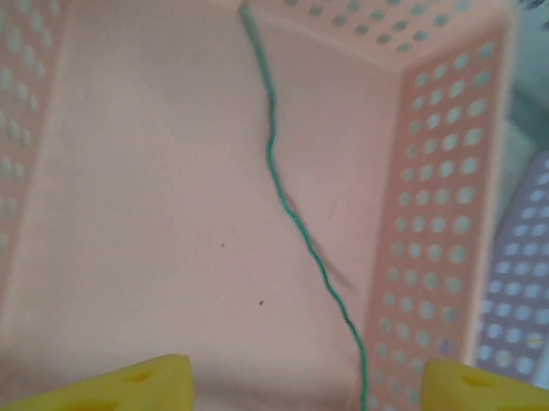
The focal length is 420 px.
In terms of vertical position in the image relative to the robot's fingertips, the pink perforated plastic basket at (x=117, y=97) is further up.
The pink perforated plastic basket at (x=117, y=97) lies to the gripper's left.
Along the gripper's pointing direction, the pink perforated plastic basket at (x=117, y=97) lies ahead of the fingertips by 14.6 cm.
